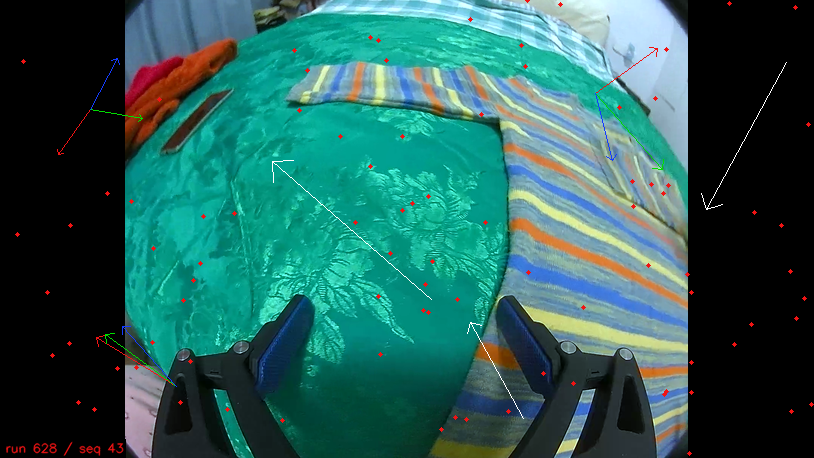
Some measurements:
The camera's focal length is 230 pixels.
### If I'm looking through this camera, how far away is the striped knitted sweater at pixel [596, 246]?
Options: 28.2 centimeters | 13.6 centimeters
13.6 centimeters

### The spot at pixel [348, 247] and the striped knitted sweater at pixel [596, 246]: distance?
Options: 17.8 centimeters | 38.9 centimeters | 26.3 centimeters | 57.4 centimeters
17.8 centimeters

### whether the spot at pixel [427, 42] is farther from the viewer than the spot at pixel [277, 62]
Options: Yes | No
Yes

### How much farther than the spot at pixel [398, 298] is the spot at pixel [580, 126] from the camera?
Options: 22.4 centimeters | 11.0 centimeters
11.0 centimeters

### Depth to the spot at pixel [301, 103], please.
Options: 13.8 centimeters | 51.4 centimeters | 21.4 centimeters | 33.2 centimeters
21.4 centimeters

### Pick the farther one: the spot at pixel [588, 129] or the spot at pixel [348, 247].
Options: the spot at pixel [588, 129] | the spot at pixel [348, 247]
the spot at pixel [588, 129]

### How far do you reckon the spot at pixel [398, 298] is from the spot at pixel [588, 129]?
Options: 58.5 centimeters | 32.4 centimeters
32.4 centimeters

